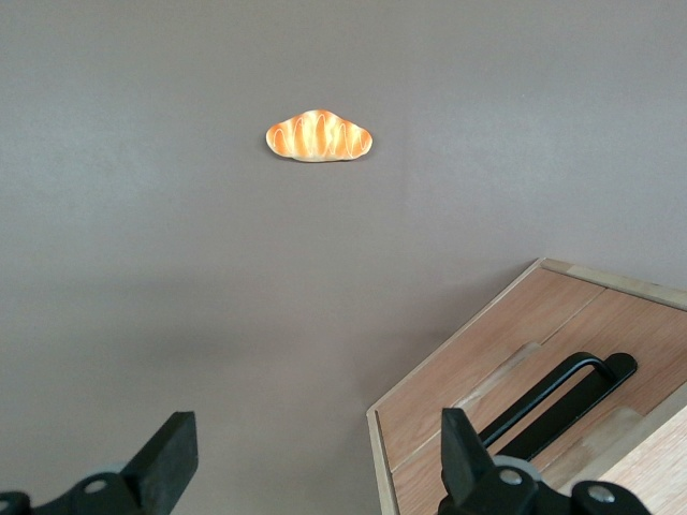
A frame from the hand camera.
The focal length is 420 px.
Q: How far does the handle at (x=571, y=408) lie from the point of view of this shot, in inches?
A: 13.3 inches
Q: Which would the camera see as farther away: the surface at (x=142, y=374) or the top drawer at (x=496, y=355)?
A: the surface at (x=142, y=374)
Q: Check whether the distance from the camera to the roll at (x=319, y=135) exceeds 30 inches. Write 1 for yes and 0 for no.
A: 0
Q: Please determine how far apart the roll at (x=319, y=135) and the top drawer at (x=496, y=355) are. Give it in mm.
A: 329 millimeters
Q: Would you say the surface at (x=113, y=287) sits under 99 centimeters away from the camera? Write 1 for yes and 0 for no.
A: 1
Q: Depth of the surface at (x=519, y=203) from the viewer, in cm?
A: 55.6 centimeters
